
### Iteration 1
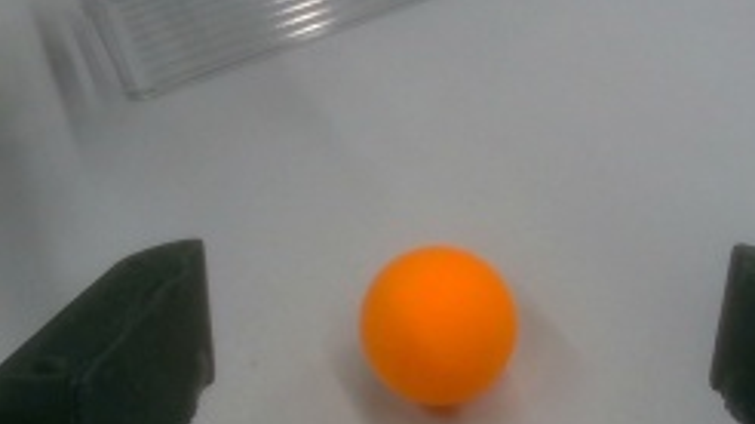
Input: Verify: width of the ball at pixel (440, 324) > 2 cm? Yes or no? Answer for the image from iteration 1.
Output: Yes.

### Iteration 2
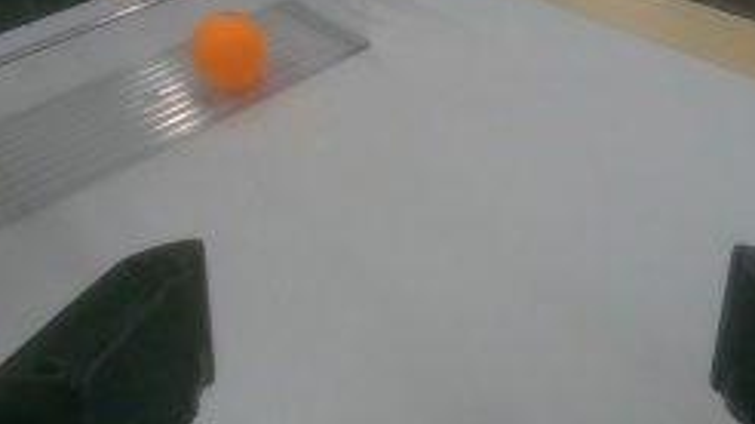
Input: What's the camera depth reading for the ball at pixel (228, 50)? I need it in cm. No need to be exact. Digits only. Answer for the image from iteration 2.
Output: 34
